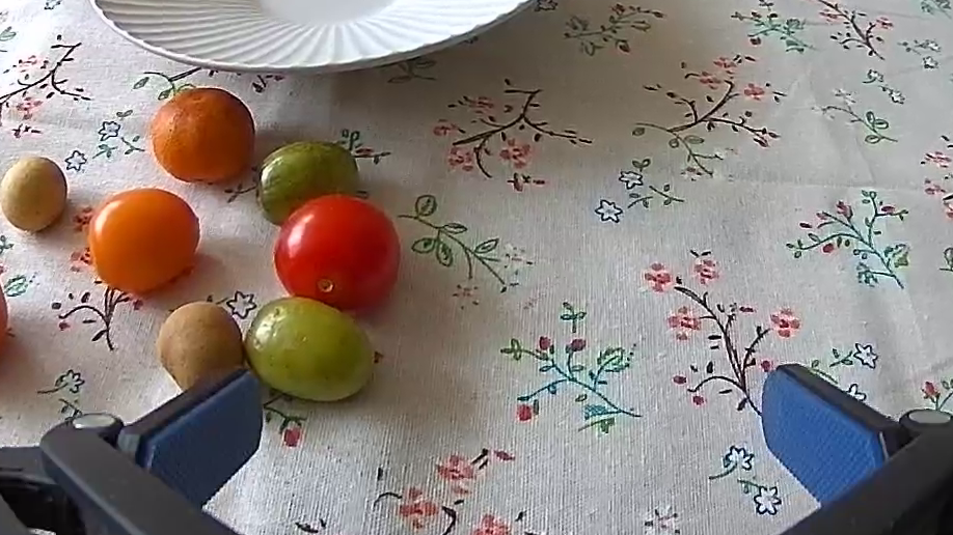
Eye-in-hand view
1. Camera directions only: what left/right, up/down and forward/back move takes the red tomato seen at x=335, y=249 to the green fruit seen at x=311, y=352? Use mm. Count right and down and forward as positive.
-3, +26, -17
2. Which horizontal direction must the small tan fruit seen at x=35, y=188 itself travel to be centred in the picture?
right
3. Is the green fruit seen at x=311, y=352 slimmer than 49 millimetres? True or false?
true
4. Relative to the photo, should the small tan fruit seen at x=35, y=188 be pushed down or up so it arrives at the green fruit seen at x=311, y=352?
down
